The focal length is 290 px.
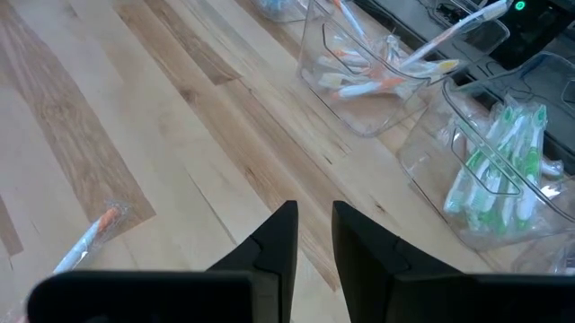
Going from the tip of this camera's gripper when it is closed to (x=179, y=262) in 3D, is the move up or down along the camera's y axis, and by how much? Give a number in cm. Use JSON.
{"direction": "down", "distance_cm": 6.3}

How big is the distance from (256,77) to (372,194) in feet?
0.683

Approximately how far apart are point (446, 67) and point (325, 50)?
167 mm

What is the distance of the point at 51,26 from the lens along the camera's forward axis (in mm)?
350

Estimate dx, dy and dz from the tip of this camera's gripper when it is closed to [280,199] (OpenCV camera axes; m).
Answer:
(-0.018, 0.018, 0.182)

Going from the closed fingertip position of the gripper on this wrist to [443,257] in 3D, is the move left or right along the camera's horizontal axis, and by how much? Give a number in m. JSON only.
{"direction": "right", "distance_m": 0.149}

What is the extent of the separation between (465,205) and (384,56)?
27.7cm

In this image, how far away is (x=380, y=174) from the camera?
33.8 cm

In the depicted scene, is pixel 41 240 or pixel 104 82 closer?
pixel 41 240

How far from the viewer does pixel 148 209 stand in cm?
25.6

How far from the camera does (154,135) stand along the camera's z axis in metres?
0.299

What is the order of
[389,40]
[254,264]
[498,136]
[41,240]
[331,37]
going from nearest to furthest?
1. [254,264]
2. [41,240]
3. [498,136]
4. [331,37]
5. [389,40]

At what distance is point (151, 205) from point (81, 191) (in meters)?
0.060

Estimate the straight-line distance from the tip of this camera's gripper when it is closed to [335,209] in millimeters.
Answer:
14

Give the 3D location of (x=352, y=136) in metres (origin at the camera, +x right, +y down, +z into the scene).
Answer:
(0.081, -0.032, 0.362)

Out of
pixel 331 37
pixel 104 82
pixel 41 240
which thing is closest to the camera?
pixel 41 240

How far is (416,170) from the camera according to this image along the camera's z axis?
354mm

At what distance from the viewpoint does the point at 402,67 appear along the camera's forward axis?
41.1 cm

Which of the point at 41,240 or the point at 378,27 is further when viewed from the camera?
the point at 378,27

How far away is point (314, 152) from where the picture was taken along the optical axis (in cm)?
33.4

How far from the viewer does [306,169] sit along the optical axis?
1.046ft

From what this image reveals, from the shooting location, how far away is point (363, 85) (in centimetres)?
39.3

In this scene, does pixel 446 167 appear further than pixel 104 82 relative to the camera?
Yes

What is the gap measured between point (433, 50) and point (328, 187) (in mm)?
258

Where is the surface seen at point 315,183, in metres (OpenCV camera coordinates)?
(0.030, 0.022, 0.311)

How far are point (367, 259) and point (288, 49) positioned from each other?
409 mm

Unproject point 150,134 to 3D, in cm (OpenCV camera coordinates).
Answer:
(-14.1, -3.0, 29.8)
